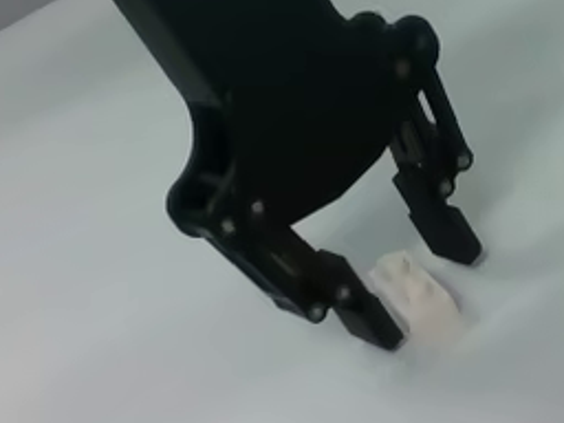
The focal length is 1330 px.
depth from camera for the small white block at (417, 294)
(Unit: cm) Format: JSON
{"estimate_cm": 41.3}

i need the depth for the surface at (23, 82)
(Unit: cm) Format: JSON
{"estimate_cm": 66.8}

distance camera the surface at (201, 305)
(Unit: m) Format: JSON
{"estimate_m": 0.460}

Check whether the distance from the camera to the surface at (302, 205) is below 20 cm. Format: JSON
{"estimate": false}

